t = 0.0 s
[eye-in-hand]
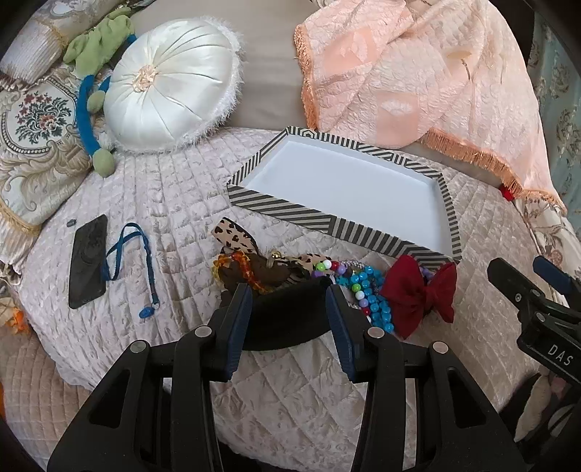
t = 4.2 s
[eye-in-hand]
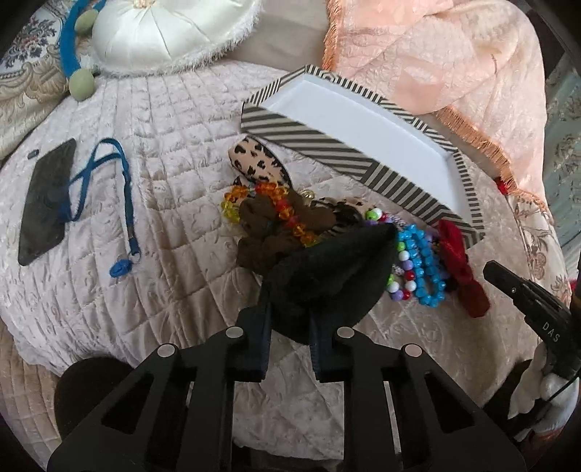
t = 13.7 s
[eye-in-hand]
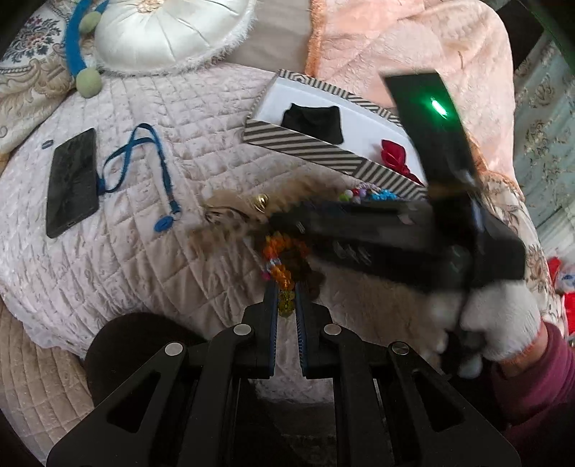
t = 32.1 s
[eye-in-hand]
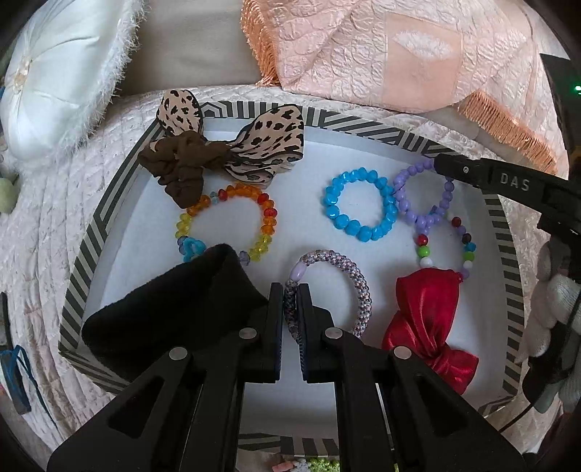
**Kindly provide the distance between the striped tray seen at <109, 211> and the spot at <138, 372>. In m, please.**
About 0.112 m

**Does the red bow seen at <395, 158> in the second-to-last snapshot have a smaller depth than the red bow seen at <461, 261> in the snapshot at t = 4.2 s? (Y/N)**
N

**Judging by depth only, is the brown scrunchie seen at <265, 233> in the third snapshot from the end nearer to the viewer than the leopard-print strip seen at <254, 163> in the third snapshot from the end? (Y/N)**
Y

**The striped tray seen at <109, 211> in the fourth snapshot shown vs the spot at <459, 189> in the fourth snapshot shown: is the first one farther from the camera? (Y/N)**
N

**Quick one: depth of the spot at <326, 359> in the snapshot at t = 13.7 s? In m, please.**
About 0.067 m

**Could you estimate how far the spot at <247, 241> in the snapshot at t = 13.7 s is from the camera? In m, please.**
About 0.189 m

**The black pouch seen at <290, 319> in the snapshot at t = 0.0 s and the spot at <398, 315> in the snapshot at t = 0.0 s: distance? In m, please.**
About 0.106 m

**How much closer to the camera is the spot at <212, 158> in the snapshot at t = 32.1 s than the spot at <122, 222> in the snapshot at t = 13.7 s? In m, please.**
0.031 m

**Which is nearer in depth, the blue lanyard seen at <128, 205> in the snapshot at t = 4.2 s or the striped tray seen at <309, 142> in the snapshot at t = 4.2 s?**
The blue lanyard

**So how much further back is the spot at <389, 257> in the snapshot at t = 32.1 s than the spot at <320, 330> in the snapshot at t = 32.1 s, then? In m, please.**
About 0.061 m

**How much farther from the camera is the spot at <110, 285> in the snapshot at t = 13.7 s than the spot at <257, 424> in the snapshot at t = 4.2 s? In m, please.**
0.036 m

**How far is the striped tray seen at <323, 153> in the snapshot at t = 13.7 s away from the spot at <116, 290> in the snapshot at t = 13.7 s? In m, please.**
About 0.265 m

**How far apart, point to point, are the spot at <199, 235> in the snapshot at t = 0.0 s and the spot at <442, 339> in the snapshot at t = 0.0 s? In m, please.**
About 0.324 m

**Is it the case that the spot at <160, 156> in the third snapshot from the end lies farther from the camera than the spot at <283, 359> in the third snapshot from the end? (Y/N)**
Y

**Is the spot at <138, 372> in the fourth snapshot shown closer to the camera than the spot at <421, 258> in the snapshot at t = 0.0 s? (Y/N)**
Y

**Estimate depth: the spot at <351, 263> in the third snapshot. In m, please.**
About 0.105 m

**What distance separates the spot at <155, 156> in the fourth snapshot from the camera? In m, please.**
About 0.126 m

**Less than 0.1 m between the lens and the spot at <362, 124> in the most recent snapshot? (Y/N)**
N

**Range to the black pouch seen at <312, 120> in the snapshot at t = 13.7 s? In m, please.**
About 0.257 m

